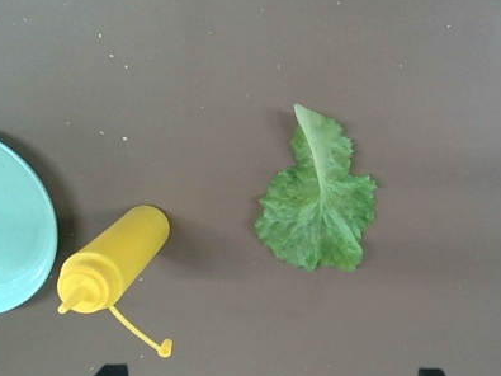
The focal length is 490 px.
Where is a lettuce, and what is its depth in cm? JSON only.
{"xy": [317, 205], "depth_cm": 47.3}
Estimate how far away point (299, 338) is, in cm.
53.7
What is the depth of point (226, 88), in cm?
46.2
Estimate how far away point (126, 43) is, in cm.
45.0
